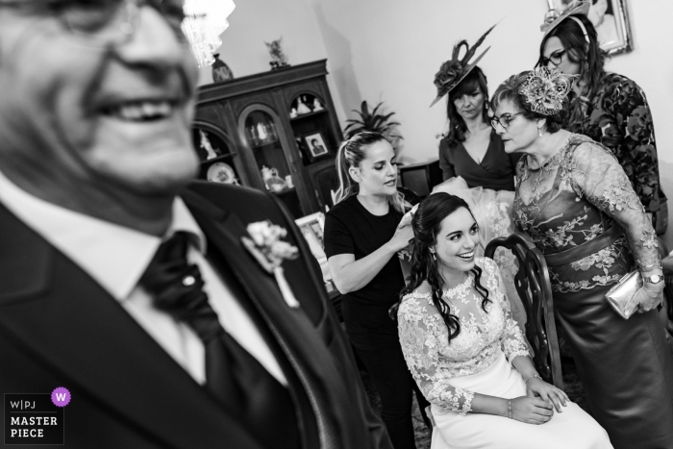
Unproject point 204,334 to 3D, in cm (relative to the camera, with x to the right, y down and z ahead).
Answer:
(-12, 10, 41)

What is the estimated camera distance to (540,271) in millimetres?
1559

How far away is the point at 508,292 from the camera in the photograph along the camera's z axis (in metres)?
2.13

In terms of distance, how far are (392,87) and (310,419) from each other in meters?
4.37

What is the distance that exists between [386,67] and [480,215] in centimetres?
281

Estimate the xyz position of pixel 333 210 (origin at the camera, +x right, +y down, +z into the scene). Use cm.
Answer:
(-1, -6, 192)

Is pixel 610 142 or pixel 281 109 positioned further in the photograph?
pixel 281 109

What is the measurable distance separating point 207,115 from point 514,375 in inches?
128

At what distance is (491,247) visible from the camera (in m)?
1.92

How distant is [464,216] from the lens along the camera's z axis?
5.68 feet

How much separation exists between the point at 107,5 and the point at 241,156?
3983mm

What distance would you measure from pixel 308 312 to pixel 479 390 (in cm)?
139

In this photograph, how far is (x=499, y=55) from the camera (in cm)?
346

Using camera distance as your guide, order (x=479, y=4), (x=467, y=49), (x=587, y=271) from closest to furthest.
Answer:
(x=587, y=271) < (x=467, y=49) < (x=479, y=4)

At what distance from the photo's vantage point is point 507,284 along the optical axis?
212 cm

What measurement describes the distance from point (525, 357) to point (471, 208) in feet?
2.18

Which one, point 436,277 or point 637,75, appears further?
point 637,75

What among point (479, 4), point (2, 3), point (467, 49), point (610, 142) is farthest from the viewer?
point (479, 4)

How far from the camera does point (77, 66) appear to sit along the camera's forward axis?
299 millimetres

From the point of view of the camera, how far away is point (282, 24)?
4816mm

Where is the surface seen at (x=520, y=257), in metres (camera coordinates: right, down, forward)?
(0.67, 0.12, 1.69)

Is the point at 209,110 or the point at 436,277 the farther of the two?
the point at 209,110

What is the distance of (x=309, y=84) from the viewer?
453 centimetres
